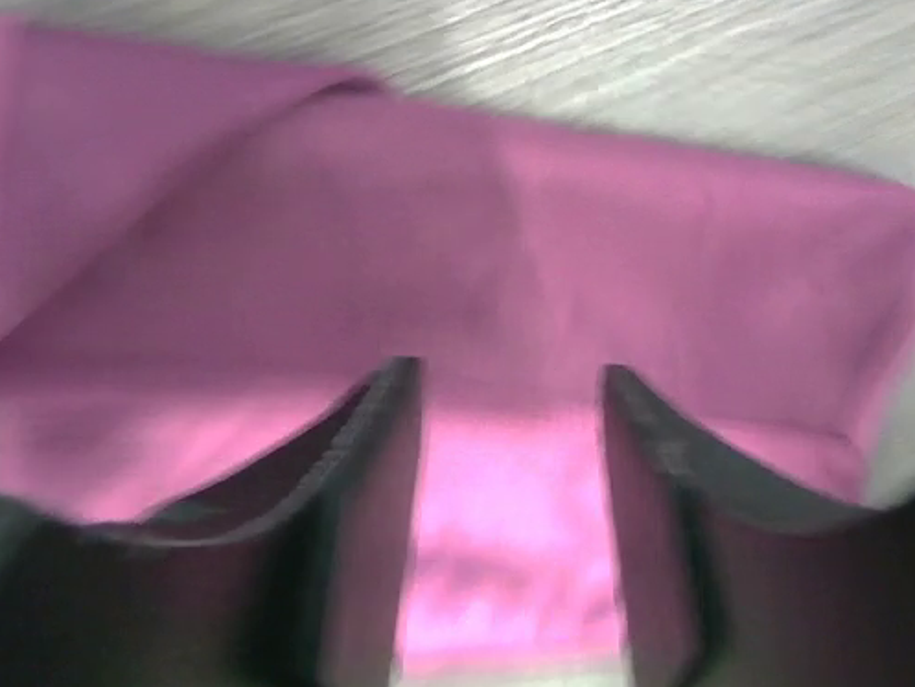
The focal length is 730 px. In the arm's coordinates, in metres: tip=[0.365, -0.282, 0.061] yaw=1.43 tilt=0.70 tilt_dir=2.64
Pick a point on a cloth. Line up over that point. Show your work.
Cloth: at (199, 240)
Where the gripper would land: (463, 319)
Gap right in the picture ≈ -0.062 m
Gap up in the picture ≈ 0.024 m
Picture right, in the arm's axes = (cos(yaw), sin(yaw)) = (cos(1.43), sin(1.43)) = (0.140, 0.990)
Picture up, in the arm's axes = (-sin(yaw), cos(yaw)) = (-0.990, 0.140)
Move = gap right * picture right + gap up * picture up = -0.062 * (0.140, 0.990) + 0.024 * (-0.990, 0.140) = (-0.032, -0.058) m
Goal = tip + move = (0.365, -0.282) + (-0.032, -0.058) = (0.333, -0.340) m
Distance to move = sqrt((-0.032)^2 + (-0.058)^2) = 0.066 m
Lined up already (within 0.02 m)? 0.066 >= 0.02, so no
